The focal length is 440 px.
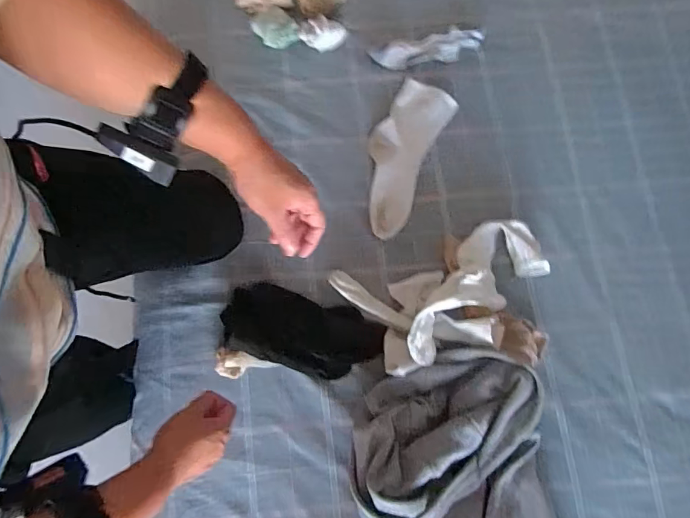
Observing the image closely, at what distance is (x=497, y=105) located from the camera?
80.9cm

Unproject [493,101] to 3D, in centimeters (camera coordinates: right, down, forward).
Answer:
(27.3, -29.0, 81.1)

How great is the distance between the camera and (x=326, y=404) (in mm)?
689

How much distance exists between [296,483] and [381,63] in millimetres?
723

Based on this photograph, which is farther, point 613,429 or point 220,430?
point 613,429

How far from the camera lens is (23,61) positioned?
1.075 feet

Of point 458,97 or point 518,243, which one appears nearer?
point 518,243

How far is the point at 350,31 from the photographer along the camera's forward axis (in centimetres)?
83.5

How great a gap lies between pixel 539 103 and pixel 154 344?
0.809m

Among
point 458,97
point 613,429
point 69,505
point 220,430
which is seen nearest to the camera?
point 69,505

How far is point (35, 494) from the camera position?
39.3 cm

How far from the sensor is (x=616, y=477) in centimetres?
67.1

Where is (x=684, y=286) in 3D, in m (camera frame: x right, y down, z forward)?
(0.578, 0.047, 0.748)

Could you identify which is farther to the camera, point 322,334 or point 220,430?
point 322,334

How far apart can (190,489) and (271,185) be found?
1.637ft

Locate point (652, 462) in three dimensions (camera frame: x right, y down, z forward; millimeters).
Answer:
(473, 312, 679)

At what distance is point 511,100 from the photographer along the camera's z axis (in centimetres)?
82.0

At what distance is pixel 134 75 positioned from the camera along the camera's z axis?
353 mm

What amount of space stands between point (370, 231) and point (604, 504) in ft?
1.804

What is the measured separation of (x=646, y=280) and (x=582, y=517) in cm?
39.2

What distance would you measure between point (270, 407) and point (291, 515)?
6.19 inches

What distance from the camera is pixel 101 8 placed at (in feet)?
1.065

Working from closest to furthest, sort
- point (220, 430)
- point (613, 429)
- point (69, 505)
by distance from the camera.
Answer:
point (69, 505), point (220, 430), point (613, 429)
